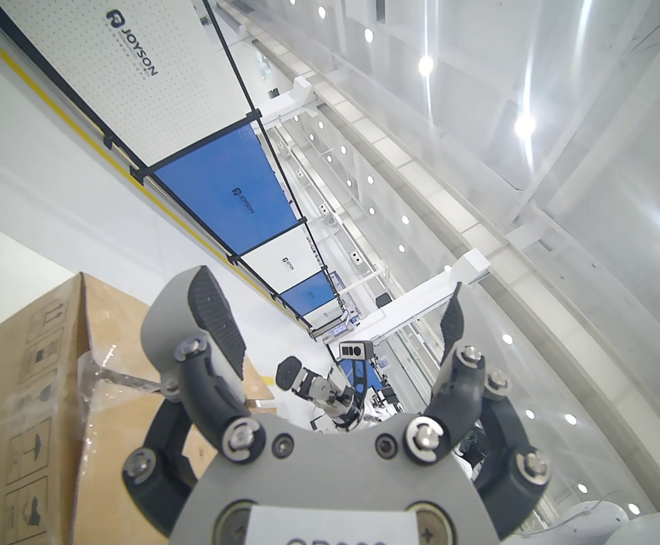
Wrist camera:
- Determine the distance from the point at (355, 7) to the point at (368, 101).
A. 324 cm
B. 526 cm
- A.
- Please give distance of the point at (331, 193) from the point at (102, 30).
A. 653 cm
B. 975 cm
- B.
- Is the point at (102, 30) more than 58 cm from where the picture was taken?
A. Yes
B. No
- A.
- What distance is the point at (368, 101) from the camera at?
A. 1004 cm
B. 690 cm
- A.
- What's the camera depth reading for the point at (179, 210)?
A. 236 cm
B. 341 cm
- A.
